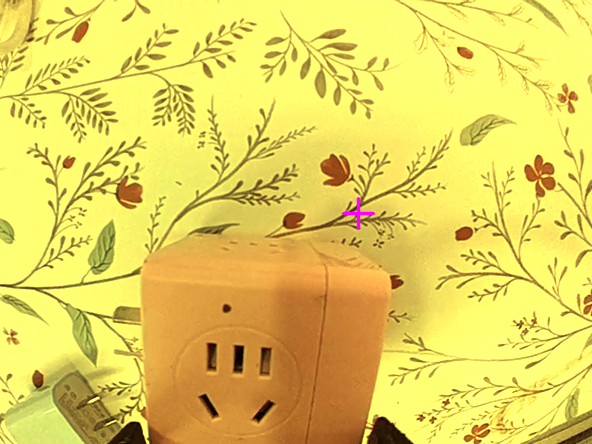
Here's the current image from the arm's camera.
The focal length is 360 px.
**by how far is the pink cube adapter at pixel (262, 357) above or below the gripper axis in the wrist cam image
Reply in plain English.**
From the hand camera's perspective, the pink cube adapter at pixel (262, 357) is offset from the gripper centerline by 33 mm up.

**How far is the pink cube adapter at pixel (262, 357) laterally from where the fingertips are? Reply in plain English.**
Laterally, the pink cube adapter at pixel (262, 357) lies away from the gripper tips by 1 mm to the right.

